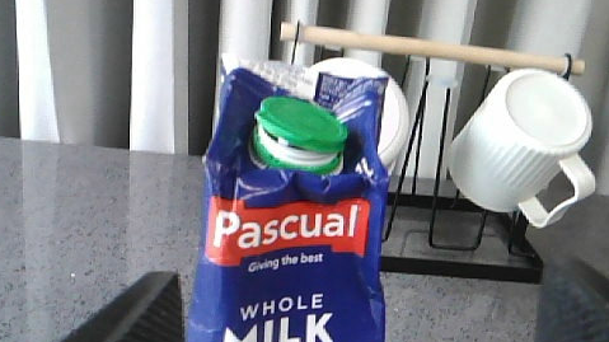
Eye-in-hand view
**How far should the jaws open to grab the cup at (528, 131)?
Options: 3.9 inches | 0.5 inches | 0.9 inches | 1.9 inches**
3.9 inches

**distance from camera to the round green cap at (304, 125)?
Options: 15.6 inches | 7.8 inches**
7.8 inches

